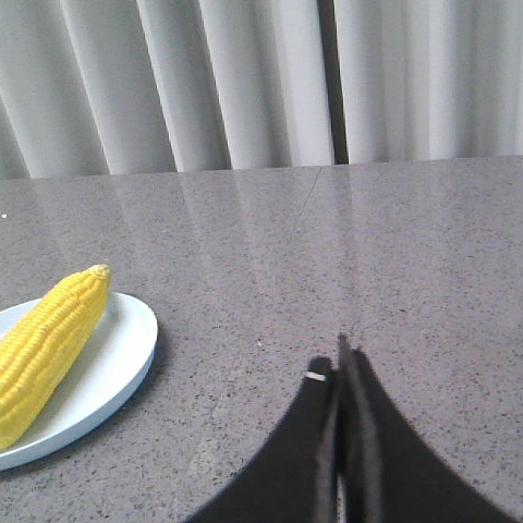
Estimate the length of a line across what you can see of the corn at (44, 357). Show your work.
Real size ≈ 5.0 cm
Edges: (7, 332), (66, 372)
Size in the image = √((66 - 7)² + (372 - 332)²) = 71 px
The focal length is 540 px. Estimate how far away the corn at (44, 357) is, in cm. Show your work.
Depth = focal length × real size / size in the image = 540 × 5.0 / 71 = 38.0 cm
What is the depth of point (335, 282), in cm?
48.5
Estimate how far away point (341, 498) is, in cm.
10.3
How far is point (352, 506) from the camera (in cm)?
8.1
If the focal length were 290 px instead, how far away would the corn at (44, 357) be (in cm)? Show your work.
Depth = focal length × real size / size in the image = 290 × 5.0 / 71 = 20.4 cm
